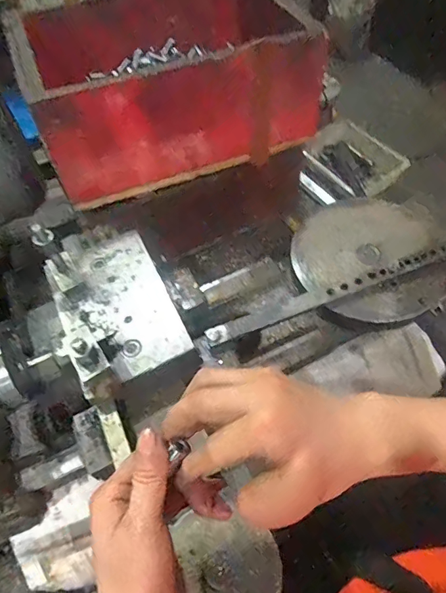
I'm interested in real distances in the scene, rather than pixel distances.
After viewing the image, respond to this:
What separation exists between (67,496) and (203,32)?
0.687m

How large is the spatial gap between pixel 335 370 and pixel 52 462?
35.2 centimetres

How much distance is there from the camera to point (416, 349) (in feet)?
1.968

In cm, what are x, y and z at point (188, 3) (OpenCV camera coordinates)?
(-5.2, -44.1, 67.2)

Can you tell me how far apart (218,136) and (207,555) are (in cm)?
47.2

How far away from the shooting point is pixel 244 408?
258 mm

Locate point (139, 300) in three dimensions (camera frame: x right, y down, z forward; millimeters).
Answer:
(-89, 5, 483)

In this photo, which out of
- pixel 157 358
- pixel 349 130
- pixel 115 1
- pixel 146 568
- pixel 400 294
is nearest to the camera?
pixel 146 568

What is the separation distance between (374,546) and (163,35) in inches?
31.51

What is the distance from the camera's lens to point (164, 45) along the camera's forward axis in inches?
26.77

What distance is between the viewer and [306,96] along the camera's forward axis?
575mm

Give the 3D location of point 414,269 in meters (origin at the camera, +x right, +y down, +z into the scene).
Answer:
(0.228, -0.032, 0.525)

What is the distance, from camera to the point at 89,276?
0.505 metres

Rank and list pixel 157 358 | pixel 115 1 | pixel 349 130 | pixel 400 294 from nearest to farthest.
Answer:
pixel 157 358
pixel 400 294
pixel 115 1
pixel 349 130

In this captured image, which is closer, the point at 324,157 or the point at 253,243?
the point at 253,243

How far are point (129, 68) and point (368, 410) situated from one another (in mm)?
605

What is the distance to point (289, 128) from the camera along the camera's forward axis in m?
0.600

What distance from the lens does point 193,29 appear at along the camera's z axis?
69.4 cm

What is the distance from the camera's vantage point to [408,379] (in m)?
0.589

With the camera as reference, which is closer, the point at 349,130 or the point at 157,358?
the point at 157,358

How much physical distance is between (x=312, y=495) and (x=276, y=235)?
0.553 meters

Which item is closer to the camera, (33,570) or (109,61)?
(33,570)

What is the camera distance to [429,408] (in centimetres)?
30.3
